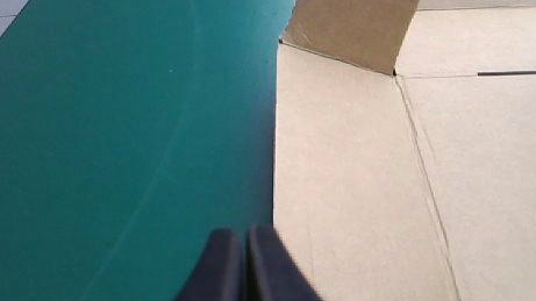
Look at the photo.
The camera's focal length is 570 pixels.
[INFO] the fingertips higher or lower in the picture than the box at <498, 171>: lower
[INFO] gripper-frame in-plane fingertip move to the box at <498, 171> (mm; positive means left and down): [-163, 87]
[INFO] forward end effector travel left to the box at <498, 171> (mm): 224
